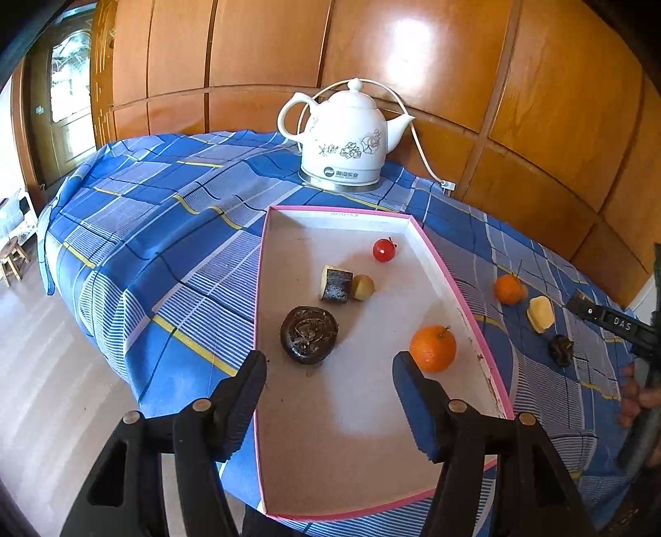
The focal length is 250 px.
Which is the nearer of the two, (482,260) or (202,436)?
(202,436)

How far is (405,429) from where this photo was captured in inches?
6.24

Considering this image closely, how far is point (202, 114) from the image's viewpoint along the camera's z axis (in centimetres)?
59.2

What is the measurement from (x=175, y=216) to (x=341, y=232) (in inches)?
8.95

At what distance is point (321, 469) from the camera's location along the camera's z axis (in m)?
0.13

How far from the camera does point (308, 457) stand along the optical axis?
139mm

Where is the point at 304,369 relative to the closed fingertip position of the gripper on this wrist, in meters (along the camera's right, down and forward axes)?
(-0.018, 0.027, 0.053)

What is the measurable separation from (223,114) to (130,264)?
0.61 m

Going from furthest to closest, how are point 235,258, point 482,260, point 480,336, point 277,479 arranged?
point 482,260 > point 235,258 > point 480,336 > point 277,479

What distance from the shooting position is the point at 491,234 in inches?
16.20

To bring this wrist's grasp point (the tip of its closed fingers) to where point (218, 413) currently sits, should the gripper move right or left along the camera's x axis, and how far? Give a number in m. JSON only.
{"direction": "left", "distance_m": 0.036}

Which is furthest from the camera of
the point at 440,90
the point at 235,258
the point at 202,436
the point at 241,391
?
the point at 440,90

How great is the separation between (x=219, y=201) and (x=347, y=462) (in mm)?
344

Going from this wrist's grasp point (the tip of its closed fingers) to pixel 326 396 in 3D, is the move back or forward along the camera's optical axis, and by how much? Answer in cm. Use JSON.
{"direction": "forward", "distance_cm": 4.1}

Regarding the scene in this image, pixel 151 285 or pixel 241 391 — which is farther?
pixel 151 285

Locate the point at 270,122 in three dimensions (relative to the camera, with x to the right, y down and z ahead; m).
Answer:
(-0.155, -0.444, 0.562)

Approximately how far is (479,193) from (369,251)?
397 millimetres

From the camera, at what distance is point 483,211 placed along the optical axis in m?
0.50

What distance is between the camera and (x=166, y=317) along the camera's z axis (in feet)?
0.64

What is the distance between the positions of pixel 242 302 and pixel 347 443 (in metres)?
0.15

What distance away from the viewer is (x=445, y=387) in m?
0.18

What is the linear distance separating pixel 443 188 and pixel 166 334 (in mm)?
568

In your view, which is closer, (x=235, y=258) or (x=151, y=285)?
(x=151, y=285)

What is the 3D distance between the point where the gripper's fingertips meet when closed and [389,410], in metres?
0.08

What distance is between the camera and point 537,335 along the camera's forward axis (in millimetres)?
252

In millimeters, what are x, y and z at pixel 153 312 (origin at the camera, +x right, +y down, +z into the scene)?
(-162, 23, 195)

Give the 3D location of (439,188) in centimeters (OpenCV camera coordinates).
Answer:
(25.1, -22.4, 50.2)
